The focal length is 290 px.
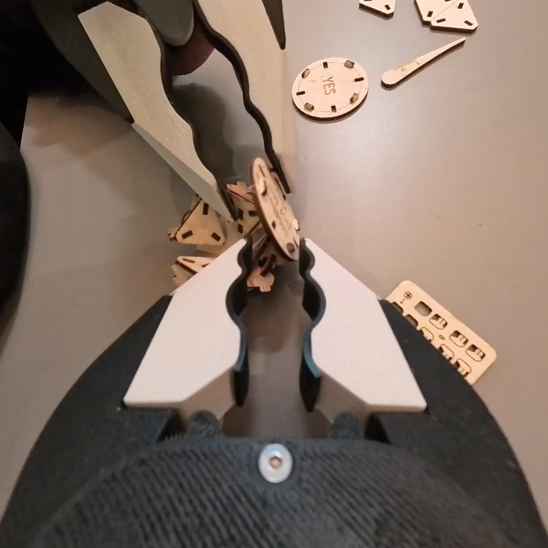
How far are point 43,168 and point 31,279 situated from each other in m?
0.10

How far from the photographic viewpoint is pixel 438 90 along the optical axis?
182mm

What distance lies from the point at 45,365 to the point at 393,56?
0.31 meters

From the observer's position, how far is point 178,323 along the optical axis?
0.08 meters

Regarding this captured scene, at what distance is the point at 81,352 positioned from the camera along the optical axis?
0.18 m

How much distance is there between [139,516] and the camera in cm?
4.5

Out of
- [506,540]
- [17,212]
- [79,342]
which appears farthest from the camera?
[17,212]

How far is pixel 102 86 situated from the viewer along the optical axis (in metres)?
0.12

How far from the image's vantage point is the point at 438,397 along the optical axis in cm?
6.5

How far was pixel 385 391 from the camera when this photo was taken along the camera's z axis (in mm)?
66

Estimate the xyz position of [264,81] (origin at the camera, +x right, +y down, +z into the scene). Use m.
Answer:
(-0.004, -0.088, 0.128)

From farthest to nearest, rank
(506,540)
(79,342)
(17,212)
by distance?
1. (17,212)
2. (79,342)
3. (506,540)

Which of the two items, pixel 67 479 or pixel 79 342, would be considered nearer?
pixel 67 479

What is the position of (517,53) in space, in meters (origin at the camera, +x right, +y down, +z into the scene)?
(0.157, -0.142, 0.177)

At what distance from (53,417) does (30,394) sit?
167mm

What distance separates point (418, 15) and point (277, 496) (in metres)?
0.29

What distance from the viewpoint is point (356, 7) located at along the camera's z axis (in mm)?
214

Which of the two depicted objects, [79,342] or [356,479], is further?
[79,342]

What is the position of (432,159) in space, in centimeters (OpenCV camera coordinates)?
(9.7, -7.0, 17.1)

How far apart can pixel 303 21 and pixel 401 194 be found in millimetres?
170

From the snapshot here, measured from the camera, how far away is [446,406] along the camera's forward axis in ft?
0.21
